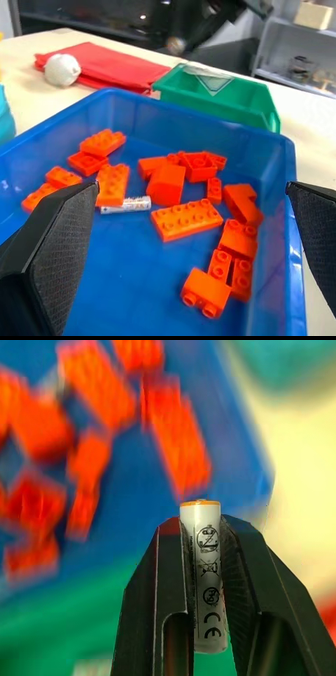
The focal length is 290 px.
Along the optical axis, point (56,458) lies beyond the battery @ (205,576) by 10.7 centimetres.
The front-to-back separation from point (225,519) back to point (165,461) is 12.4 centimetres.
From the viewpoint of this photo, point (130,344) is 22.1 centimetres away.
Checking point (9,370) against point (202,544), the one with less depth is point (202,544).
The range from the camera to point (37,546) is 18.1 centimetres.
